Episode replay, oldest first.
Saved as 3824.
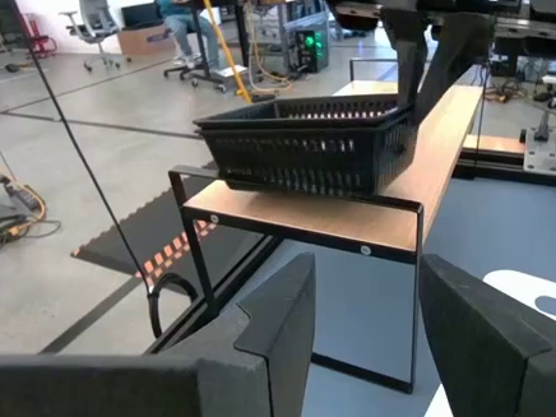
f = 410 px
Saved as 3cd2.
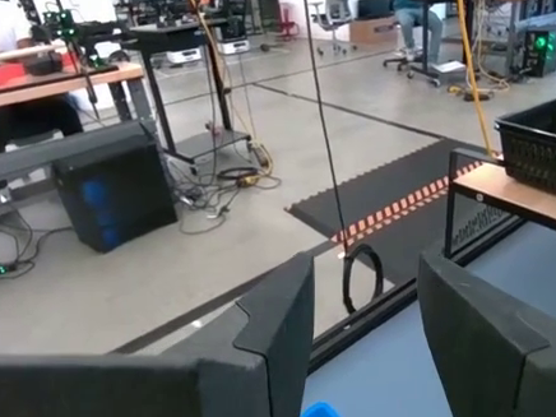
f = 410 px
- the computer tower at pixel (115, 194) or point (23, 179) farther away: point (23, 179)
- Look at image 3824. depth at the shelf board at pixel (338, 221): 30.0 cm
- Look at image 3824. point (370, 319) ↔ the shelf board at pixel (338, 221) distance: 16.4 cm
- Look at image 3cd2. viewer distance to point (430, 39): 468.0 cm
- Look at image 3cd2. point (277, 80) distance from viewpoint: 530.5 cm
